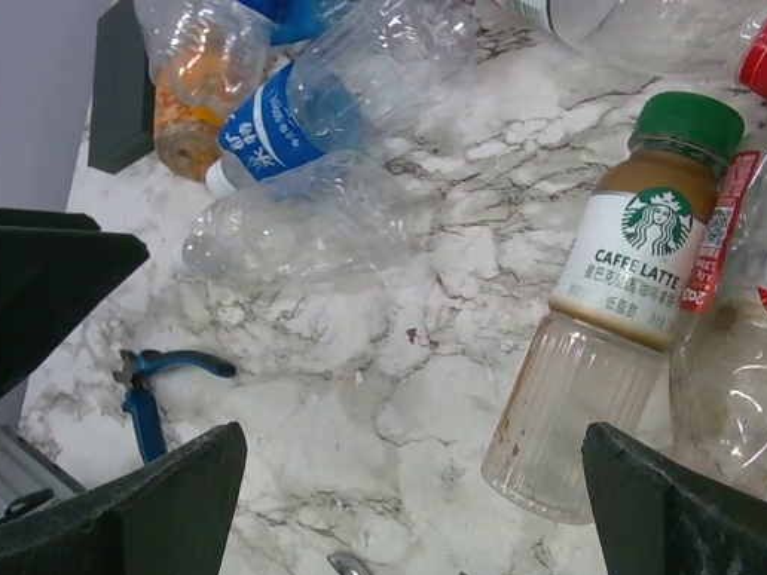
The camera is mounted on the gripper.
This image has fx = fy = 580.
What depth would a depth sensor at the camera report for the blue label at pixel (262,134)?
34.3 centimeters
how far ahead of the gripper tips is the bottle at pixel (596,357) along its axis
6.1 centimeters
Which way should the end effector shift to line up with the bottle at pixel (596,357), left or right?
Right
